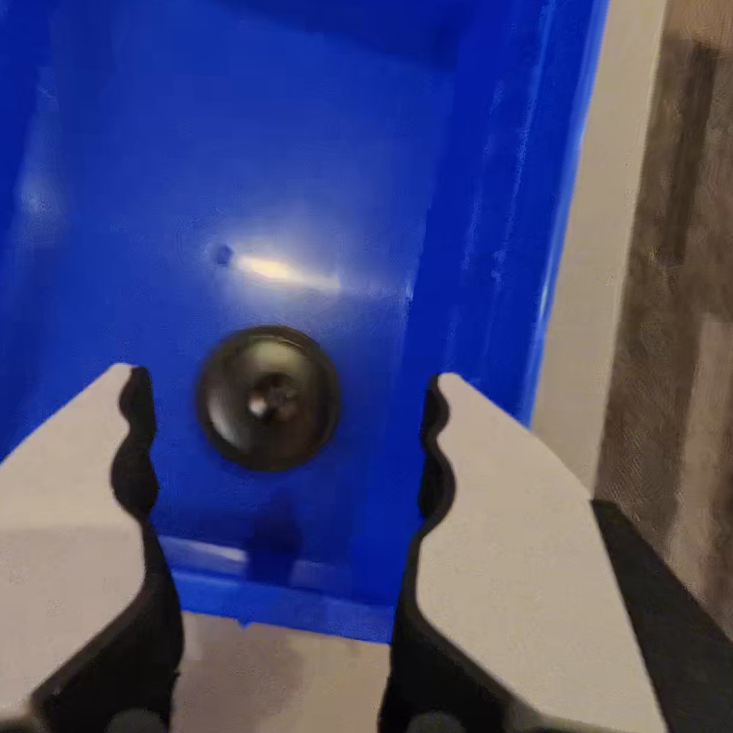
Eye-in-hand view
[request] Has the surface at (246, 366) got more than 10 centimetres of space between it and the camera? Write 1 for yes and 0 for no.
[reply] 1
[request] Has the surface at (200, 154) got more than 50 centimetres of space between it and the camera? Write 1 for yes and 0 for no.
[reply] 0
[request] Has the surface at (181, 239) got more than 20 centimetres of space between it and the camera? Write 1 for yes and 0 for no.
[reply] 1
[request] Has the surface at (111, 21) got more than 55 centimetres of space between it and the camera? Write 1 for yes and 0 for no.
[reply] 0
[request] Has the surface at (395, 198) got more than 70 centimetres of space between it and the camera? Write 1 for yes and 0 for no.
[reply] 0
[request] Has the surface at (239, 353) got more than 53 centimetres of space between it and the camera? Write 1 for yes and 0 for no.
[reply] 0
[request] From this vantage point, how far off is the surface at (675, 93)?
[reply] 118.5 centimetres.
